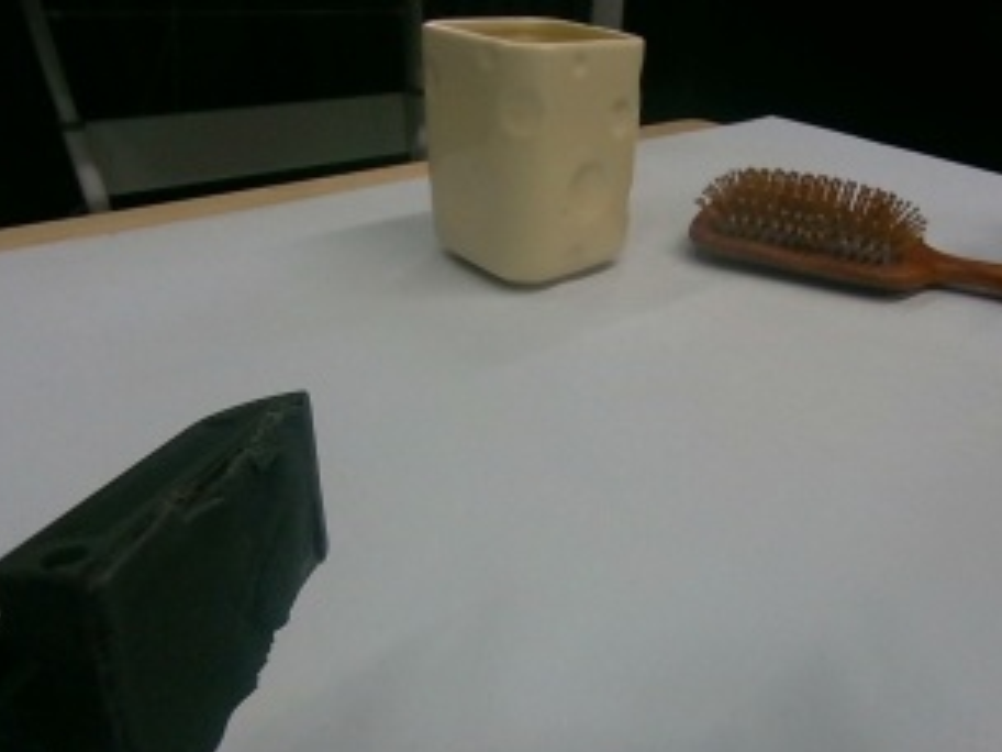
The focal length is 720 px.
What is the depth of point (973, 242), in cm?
45.5
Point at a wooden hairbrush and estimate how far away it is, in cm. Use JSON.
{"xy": [819, 225], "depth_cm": 36.3}
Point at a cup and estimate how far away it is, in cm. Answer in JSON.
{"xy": [532, 77], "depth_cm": 29.7}
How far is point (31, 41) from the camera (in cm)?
131.0
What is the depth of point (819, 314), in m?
0.35
